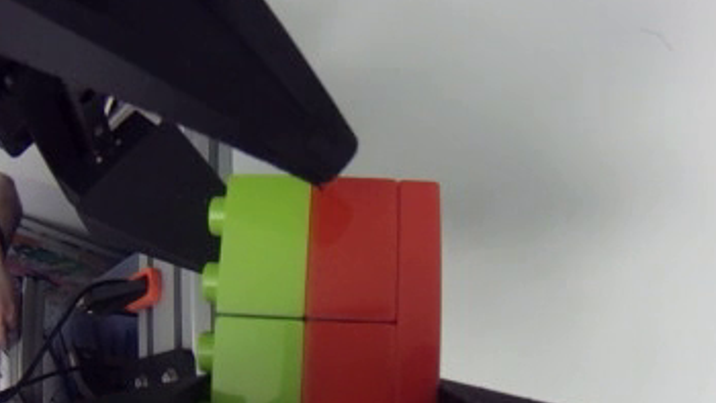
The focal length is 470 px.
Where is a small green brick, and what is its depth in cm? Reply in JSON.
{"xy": [258, 342], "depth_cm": 11.0}
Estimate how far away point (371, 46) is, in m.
0.30
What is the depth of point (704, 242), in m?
0.15
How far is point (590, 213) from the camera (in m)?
0.19
